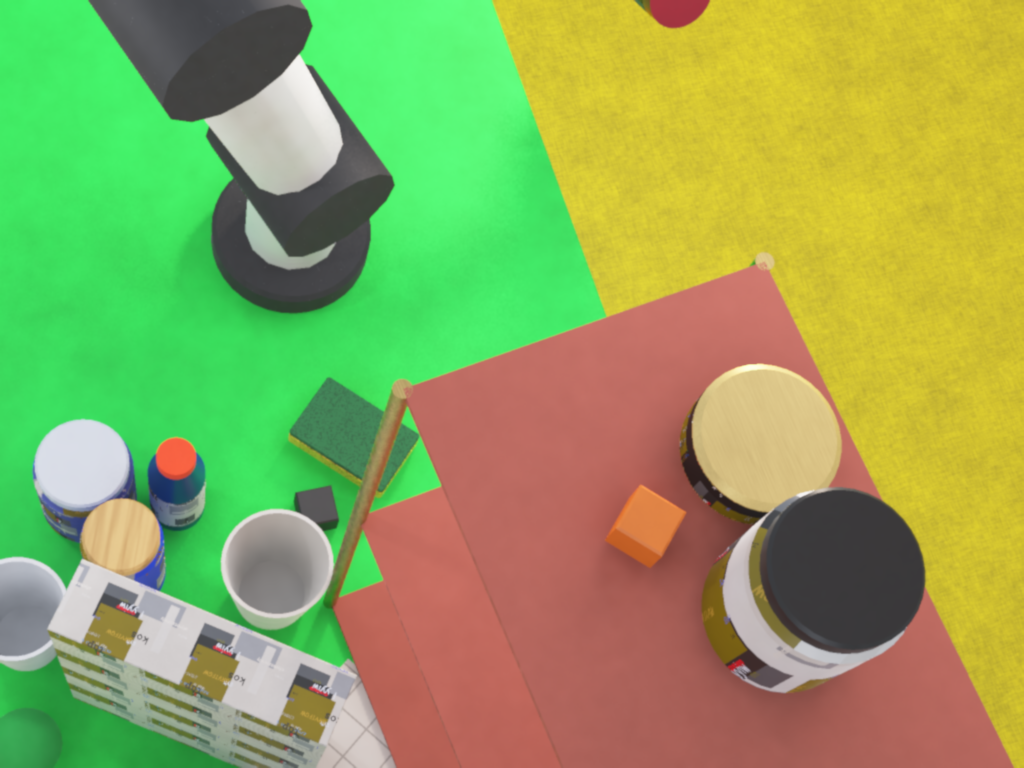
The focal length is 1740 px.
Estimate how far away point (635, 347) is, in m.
0.992
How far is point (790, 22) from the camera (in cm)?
247.5
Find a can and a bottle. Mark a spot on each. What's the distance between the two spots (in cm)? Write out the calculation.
Can: pixel (758, 441), depth ≈ 94.7 cm
Bottle: pixel (177, 485), depth ≈ 136.0 cm
Offset across the image ≈ 39.9 cm
Depth offset = 136.0 - 94.7 = 41.3 cm
Distance = √(offset across the image² + depth offset²) = √(39.9² + 41.3²) = 57.4 cm
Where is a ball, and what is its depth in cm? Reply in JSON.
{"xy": [29, 739], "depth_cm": 133.7}
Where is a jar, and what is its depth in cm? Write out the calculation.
Location: (81, 474)
Edges: (41, 504), (124, 443)
Apparent size = √((124 - 41)² + (504 - 443)²) = 103 px
Actual size ≈ 8.0 cm
Depth = focal length · actual size / apparent size = 1740 · 8.0 / 103 = 135.1 cm
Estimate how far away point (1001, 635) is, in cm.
221.9
